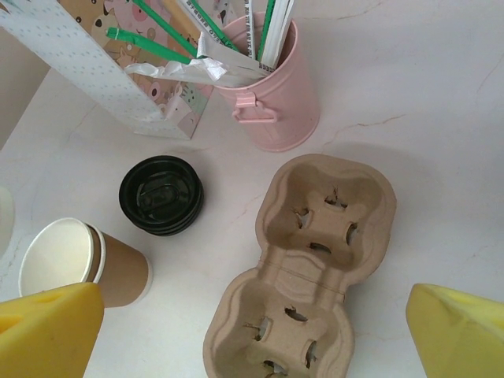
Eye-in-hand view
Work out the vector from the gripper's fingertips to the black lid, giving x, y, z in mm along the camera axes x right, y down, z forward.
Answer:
(-108, -33, 277)
